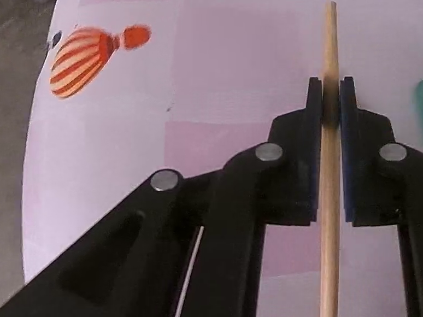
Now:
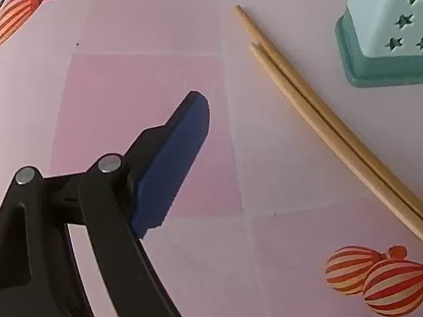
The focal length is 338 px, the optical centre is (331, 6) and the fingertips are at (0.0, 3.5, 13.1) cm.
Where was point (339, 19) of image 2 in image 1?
[420, 83]
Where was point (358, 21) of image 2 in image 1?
out of view
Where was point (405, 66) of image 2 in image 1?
out of view
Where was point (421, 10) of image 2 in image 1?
out of view
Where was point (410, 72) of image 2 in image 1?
out of view
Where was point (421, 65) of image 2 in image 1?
out of view
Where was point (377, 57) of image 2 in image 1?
out of view
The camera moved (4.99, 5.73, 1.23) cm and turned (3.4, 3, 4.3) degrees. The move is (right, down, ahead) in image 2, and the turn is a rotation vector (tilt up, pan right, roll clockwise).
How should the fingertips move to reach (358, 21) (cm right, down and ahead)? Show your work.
Same point in image 1: out of view, so can't triangulate
Estimated depth ~ 18.4 cm
Right of the camera = (x - centre x) * depth / focal length = (358 - 331) * 18.4 / 338 = 1.5 cm
Down from the camera = (y - centre y) * depth / focal length = (21 - 6) * 18.4 / 338 = 0.8 cm
From the fingertips = (right, down, depth) - fingertips = (1.5, 0.8, 18.4) - (0.0, 3.5, 13.1) = (1.5, -2.7, 5.3) cm
Is that point where the fingertips would close? no
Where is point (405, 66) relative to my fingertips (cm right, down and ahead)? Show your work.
Same point in image 1: out of view, so can't triangulate
Estimated depth ~ 18.5 cm
Right of the camera ~ 4.2 cm
Down from the camera ~ 3.4 cm
From the fingertips = (right, down, depth) - fingertips = (4.2, 3.4, 18.5) - (0.0, 3.5, 13.1) = (4.2, -0.1, 5.4) cm
Is that point where the fingertips would close? no
